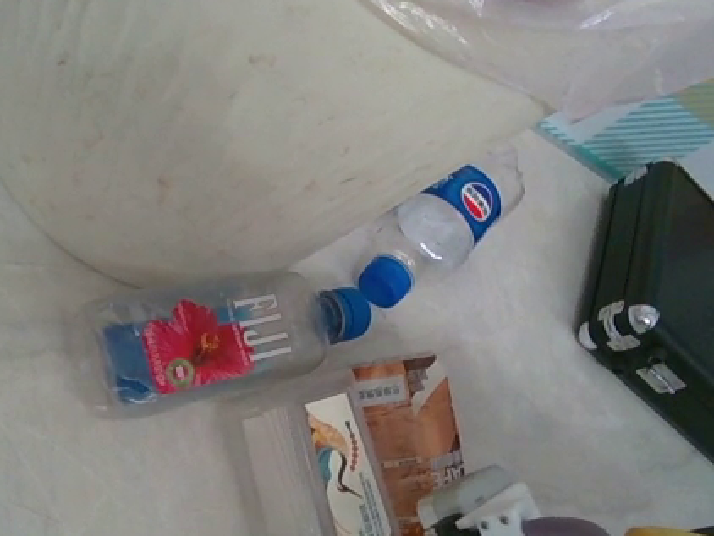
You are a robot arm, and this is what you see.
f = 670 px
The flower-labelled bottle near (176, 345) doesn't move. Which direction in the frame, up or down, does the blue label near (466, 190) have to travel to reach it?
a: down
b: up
a: down
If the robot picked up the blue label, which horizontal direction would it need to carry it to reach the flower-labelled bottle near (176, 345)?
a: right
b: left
b: left
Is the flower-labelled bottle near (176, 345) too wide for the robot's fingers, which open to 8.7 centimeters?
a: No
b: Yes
a: No
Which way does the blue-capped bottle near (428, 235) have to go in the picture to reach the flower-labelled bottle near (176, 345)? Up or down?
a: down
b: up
a: down
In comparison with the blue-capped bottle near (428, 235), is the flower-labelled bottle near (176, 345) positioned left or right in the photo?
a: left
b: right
a: left
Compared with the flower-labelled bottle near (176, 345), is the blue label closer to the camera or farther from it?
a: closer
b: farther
b: farther
